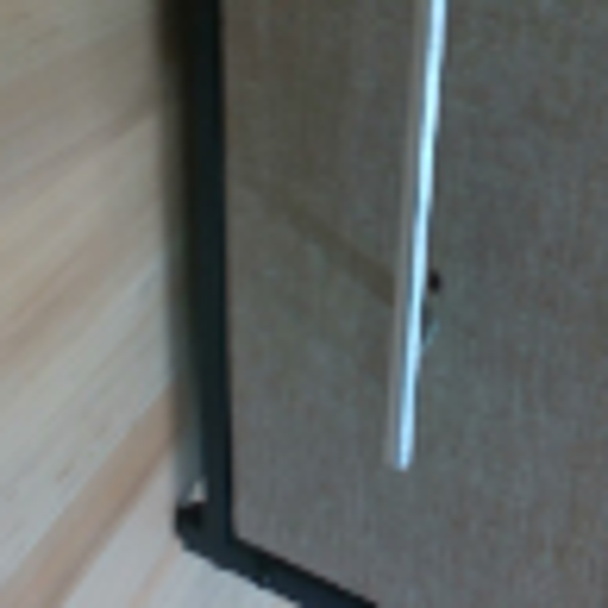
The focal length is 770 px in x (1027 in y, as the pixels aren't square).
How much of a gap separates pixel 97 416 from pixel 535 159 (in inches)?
8.16

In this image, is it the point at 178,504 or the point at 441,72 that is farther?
the point at 178,504

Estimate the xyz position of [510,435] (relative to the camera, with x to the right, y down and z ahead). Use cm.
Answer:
(8.8, 4.2, 32.8)

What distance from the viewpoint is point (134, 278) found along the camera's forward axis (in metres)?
0.364

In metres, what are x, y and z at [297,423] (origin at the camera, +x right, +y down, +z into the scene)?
(-0.003, 0.043, 0.373)

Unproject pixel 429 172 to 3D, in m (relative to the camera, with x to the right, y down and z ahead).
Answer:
(0.048, -0.038, 0.297)

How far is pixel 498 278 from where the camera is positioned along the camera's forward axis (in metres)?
0.311

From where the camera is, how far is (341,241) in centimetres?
33.4

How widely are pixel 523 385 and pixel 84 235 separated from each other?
0.189m

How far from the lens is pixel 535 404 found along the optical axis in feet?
1.048

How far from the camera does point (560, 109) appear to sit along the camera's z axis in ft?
0.925

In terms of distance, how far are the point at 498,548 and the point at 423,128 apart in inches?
5.86

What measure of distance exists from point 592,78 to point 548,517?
0.140 meters

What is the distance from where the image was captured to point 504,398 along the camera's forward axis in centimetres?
32.5

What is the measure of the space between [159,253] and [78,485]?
0.090 metres

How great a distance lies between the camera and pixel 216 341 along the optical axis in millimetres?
380

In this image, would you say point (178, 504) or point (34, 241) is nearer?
point (34, 241)

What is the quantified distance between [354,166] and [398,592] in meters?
0.161

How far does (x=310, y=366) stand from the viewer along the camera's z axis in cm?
36.1

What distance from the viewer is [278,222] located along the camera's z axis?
34.5 centimetres
